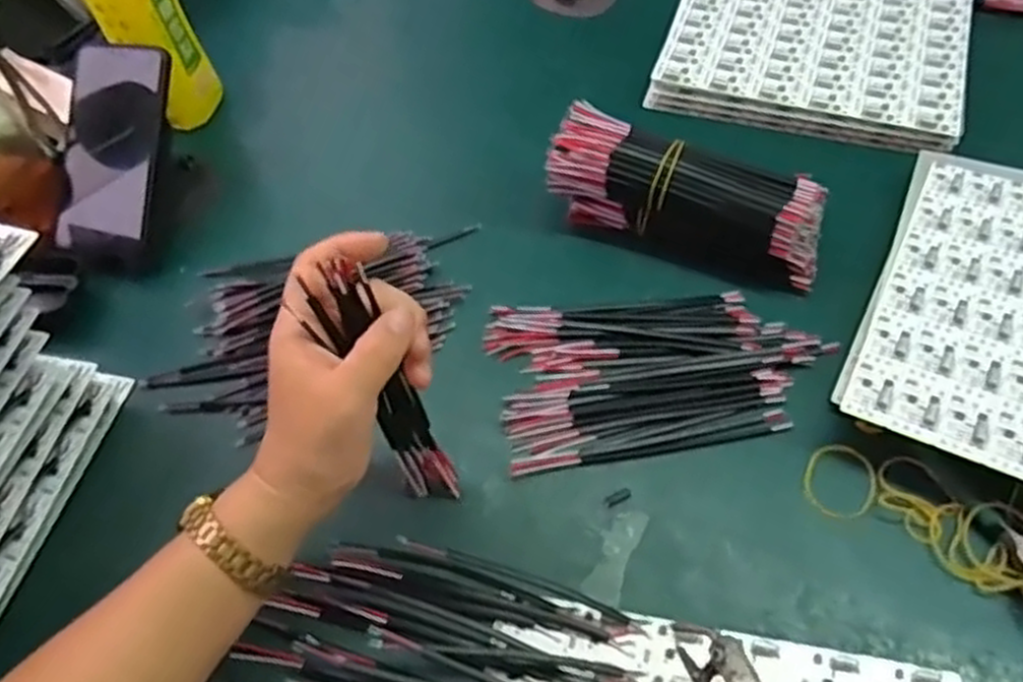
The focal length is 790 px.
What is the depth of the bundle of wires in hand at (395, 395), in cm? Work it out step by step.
Opposite edges: (323, 268), (426, 497)
Real size: about 13.6 cm
Apparent size = sqrt((426 - 323)^2 + (497 - 268)^2) = 251 px
Distance from the camera = focal length * real size / apparent size = 790 * 13.6 / 251 = 42.8 cm
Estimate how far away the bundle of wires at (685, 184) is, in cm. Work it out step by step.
Opposite edges: (546, 151), (819, 245)
Real size: about 20.3 cm
Apparent size = sqrt((819 - 546)^2 + (245 - 151)^2) = 289 px
Distance from the camera = focal length * real size / apparent size = 790 * 20.3 / 289 = 55.5 cm
